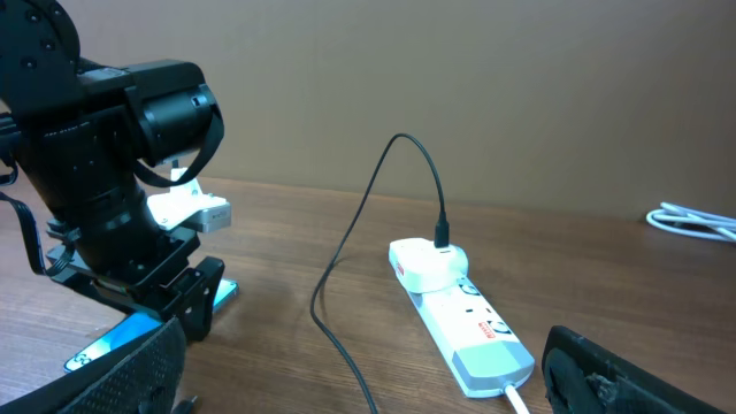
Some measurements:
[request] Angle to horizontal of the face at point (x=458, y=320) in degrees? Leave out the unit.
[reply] 5
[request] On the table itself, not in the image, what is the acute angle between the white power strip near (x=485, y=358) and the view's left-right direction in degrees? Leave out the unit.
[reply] 69
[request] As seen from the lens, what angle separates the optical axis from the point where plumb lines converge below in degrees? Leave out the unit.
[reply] 64
